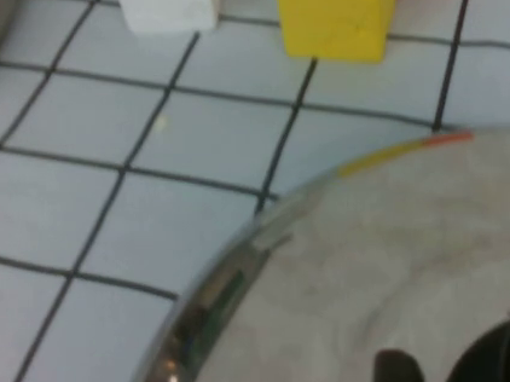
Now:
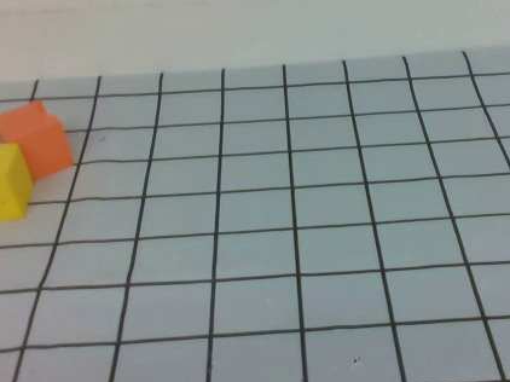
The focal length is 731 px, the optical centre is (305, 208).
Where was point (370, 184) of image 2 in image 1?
out of view
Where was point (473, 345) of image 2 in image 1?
out of view
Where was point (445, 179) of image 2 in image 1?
out of view
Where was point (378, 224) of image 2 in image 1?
out of view
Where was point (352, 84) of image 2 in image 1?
out of view
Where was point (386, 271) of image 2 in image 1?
out of view
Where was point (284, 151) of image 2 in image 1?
out of view
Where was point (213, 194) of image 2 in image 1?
out of view
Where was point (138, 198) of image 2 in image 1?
out of view
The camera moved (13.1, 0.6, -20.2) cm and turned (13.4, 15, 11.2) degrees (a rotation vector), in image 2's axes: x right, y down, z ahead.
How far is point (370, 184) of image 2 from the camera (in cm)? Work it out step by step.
Match in image 1: out of view, so can't triangulate
Estimated depth ≈ 49.1 cm
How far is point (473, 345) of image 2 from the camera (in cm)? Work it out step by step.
Match in image 1: out of view, so can't triangulate
Estimated depth ≈ 39.0 cm
